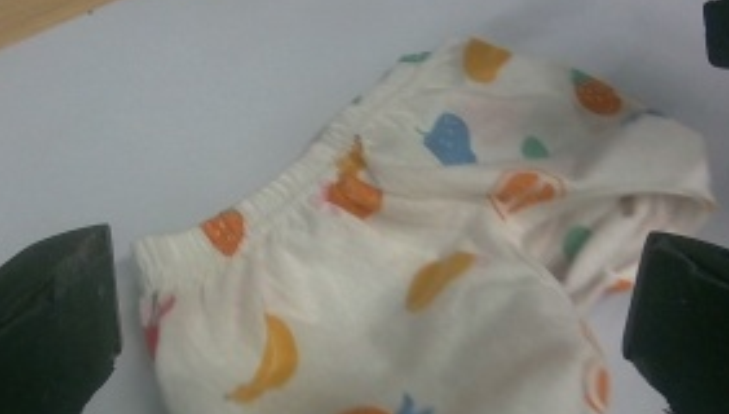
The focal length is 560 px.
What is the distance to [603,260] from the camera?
0.222 meters

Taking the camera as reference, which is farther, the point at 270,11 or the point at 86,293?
the point at 270,11

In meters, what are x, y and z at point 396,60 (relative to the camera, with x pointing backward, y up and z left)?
(-0.298, 0.076, -0.016)

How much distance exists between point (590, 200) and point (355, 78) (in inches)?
4.99

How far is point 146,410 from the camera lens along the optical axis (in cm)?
17.2

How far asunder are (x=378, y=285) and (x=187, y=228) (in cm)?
7.8

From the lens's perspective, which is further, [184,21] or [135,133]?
[184,21]

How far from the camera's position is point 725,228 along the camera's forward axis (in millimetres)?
271

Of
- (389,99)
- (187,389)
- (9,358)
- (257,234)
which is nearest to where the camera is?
(9,358)

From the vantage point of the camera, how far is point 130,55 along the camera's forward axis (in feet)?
0.867

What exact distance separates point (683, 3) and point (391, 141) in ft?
0.821

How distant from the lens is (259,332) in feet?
0.636

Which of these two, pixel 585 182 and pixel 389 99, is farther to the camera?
pixel 389 99

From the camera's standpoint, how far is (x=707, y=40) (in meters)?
0.174

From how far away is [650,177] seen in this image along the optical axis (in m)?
0.221

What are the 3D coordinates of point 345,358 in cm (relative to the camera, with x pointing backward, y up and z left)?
(-19.1, -5.2, 0.7)

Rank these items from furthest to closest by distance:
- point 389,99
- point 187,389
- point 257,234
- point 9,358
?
point 389,99 > point 257,234 > point 187,389 > point 9,358

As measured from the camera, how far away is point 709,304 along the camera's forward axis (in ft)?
0.249

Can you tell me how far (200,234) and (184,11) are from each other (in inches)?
5.53

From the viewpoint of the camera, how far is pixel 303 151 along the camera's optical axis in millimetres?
250

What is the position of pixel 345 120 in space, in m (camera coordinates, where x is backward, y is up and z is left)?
(-0.265, 0.040, 0.010)

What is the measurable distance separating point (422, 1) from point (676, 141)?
0.542ft

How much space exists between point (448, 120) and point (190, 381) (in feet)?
0.563
